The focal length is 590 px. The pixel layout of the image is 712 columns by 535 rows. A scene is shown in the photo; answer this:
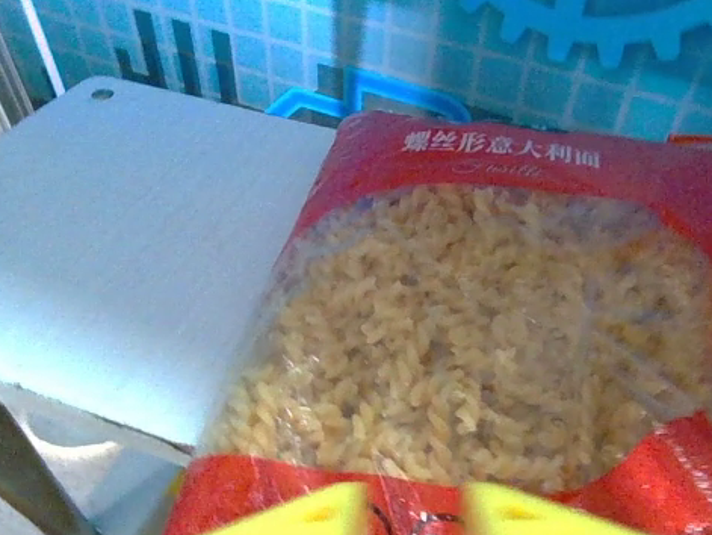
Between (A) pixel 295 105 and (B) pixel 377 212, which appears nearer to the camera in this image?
(B) pixel 377 212

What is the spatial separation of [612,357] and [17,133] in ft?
1.029

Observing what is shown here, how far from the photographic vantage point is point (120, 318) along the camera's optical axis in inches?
9.13

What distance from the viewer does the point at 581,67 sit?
0.409 m

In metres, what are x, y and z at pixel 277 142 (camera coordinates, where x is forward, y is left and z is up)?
(0.321, 0.041, 0.066)

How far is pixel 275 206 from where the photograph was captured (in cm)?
28.2

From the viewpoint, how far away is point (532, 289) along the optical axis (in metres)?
0.187

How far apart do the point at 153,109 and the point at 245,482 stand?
247 mm

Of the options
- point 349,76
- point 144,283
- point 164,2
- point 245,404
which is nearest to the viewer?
point 245,404

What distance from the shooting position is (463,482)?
15.4 centimetres

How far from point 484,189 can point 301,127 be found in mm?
151

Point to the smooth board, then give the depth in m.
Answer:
(103, 257), 0.257 m

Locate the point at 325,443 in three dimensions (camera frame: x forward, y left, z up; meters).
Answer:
(0.167, 0.008, -0.050)

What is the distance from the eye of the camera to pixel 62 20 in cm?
62.8

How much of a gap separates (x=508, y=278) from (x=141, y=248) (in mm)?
158

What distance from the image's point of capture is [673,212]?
208 millimetres

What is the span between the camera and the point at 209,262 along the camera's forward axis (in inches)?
10.01

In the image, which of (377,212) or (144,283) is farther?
(144,283)
